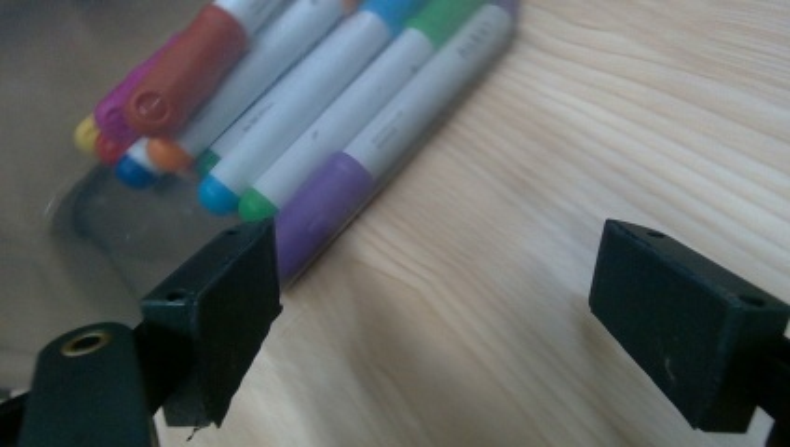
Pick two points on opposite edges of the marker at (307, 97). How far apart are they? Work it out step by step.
True size ≈ 1.6 cm
Edges: (285, 77), (321, 109)
Size in the image = √((321 − 285)² + (109 − 77)²) = 48 px
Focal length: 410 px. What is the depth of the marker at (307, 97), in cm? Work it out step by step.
Depth = focal length × true size / size in the image = 410 × 1.6 / 48 = 13.7 cm
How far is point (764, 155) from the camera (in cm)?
11.8
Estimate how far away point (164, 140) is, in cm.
13.2
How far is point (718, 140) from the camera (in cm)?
12.3
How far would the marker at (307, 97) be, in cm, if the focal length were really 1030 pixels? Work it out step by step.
Depth = focal length × true size / size in the image = 1030 × 1.6 / 48 = 34.3 cm
